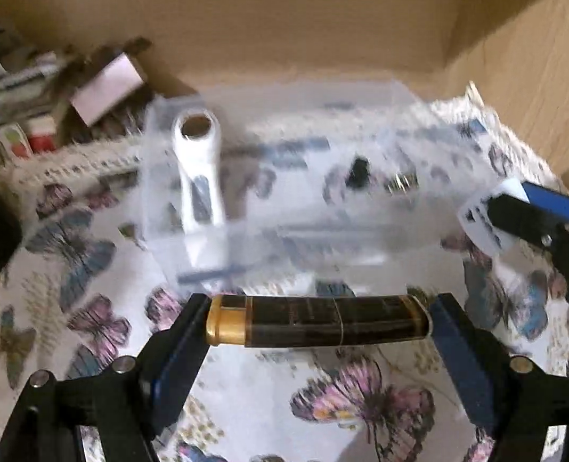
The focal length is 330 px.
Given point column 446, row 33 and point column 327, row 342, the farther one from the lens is point column 446, row 33.
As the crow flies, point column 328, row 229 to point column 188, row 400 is 14.0 cm.
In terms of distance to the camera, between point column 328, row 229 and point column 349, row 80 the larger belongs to point column 349, row 80.
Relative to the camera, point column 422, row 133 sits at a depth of 29.3 cm.
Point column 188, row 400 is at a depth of 17.7 cm.
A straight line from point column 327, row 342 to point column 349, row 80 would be 40.2 cm long.
